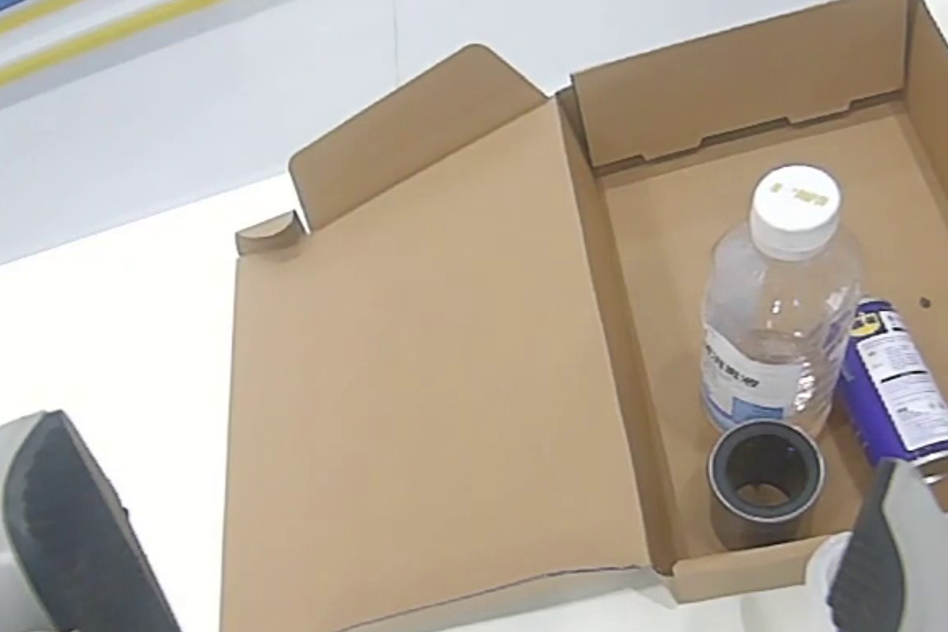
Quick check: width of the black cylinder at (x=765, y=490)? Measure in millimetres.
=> 52 millimetres.
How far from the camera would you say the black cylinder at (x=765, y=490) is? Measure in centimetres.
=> 37.2 centimetres.
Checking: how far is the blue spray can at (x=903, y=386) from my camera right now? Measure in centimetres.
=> 37.5 centimetres.
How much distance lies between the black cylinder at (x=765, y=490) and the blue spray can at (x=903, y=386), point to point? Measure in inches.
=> 3.4 inches.
